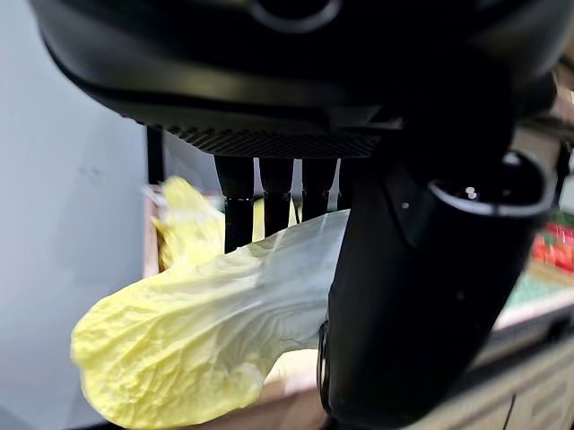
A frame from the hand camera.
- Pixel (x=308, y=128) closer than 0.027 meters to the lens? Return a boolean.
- False
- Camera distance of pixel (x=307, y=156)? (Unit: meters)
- 0.085 meters
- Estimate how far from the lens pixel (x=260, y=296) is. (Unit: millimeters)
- 108 millimeters
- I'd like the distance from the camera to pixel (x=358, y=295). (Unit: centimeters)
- 6.0 centimeters
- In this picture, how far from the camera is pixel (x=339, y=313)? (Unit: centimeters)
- 6.7 centimeters
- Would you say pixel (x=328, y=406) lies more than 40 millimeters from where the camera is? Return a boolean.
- True
